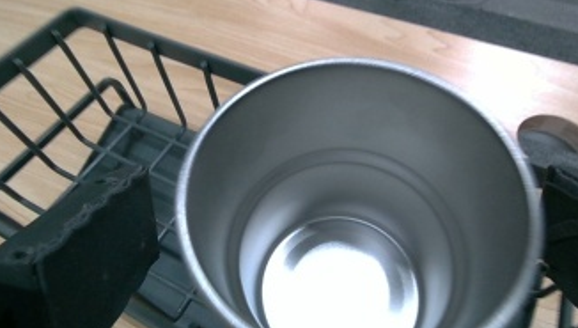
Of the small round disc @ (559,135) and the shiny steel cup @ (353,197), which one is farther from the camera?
small round disc

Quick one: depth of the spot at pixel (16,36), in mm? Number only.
335

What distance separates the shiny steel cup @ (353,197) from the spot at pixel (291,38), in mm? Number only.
216

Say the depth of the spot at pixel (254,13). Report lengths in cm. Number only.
33.6

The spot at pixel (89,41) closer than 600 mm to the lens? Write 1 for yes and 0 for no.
1

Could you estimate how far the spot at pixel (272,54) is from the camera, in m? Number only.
0.305

